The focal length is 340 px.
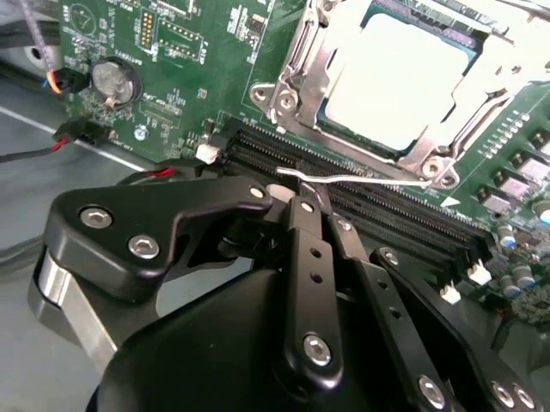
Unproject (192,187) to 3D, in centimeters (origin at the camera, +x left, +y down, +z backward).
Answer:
(2.4, -0.5, -10.0)

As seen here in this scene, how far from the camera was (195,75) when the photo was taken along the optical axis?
15.2cm

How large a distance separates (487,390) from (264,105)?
12.7cm

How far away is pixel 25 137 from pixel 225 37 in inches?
4.74

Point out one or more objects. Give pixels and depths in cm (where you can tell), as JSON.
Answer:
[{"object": "green motherboard", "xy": [173, 51], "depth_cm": 14.8}, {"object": "cpu cover", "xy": [296, 77], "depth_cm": 13.7}, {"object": "thin wire locking lever", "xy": [369, 179]}, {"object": "coin battery", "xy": [116, 79], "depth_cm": 15.6}]

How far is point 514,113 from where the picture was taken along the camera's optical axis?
0.132 m

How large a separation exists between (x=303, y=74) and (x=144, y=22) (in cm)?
7.2

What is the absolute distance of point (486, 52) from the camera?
0.116 m

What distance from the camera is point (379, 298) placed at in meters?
0.087

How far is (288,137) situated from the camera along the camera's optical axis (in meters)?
0.159

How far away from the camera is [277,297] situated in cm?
8.2

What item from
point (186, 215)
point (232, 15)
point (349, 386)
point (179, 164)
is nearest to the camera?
point (349, 386)

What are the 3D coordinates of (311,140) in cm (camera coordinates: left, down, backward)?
(-1.7, -2.9, -15.6)

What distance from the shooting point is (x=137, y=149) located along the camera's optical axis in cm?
18.6

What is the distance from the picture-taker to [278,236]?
4.54 inches

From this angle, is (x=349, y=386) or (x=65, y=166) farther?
(x=65, y=166)

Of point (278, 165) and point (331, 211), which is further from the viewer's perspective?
point (278, 165)

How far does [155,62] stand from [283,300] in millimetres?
128
